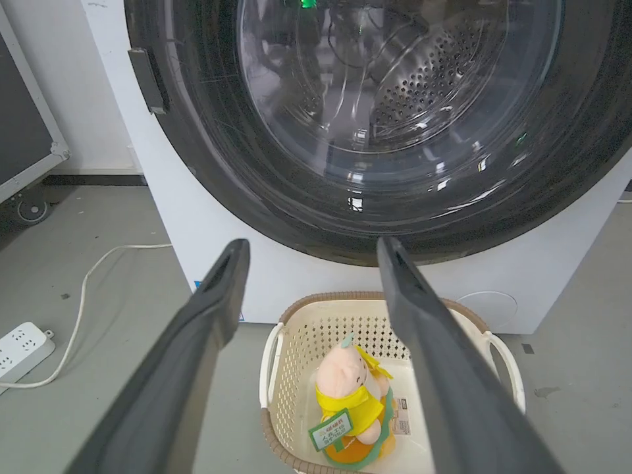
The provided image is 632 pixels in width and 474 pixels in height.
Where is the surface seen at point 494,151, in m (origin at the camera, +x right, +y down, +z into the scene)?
(0.199, -0.096, 0.350)

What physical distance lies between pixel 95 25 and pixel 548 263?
626mm

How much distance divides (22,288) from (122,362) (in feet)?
1.34

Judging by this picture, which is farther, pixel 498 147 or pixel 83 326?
pixel 83 326

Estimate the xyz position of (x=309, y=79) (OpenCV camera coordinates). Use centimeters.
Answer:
(-0.9, -18.0, 36.2)

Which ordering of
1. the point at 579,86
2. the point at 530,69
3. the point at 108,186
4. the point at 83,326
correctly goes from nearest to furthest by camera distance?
the point at 579,86, the point at 530,69, the point at 83,326, the point at 108,186

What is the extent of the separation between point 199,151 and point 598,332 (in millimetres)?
763

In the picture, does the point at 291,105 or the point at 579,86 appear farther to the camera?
the point at 291,105

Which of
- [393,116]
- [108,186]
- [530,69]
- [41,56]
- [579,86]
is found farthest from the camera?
[108,186]

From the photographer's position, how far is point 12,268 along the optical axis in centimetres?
82.9

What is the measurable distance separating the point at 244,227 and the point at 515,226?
0.34 m

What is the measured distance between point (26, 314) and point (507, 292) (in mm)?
976

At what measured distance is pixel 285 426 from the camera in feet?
1.28

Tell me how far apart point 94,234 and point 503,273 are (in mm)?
1022

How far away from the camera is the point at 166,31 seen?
28.9cm

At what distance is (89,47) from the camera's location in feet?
2.74

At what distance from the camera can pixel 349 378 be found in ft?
1.30

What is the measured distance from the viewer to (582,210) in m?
0.39

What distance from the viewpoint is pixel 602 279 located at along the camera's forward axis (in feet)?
2.24

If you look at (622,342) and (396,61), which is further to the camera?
(622,342)

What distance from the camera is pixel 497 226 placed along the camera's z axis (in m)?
0.36

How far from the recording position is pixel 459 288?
1.627 feet

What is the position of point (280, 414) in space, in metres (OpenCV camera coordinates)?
(-0.044, 0.216, 0.393)
